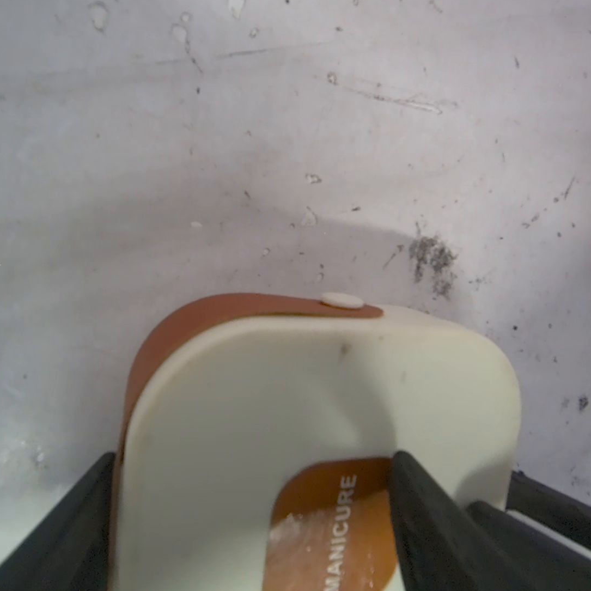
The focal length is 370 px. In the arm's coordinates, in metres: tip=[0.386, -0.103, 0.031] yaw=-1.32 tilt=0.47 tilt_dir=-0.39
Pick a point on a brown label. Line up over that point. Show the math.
Brown label: pixel (334, 533)
Going straight down, the gripper lands at: (261, 474)
Offset right in the image ~ 0.016 m
Offset up in the image ~ -0.012 m
Image right, in the arm's axes = (cos(yaw), sin(yaw)) = (cos(-1.32), sin(-1.32)) = (0.248, -0.969)
Image up, in the arm's axes = (-sin(yaw), cos(yaw)) = (0.969, 0.248)
Move = offset right * image right + offset up * image up = 0.016 * (0.248, -0.969) + (-0.012) * (0.969, 0.248) = (-0.008, -0.018) m
Goal = tip + move = (0.386, -0.103) + (-0.008, -0.018) = (0.378, -0.121) m
Distance to move = sqrt((-0.008)**2 + (-0.018)**2) = 0.01970 m
Lined up to begin with (within 0.02 m)? 0.01970 < 0.02, so yes
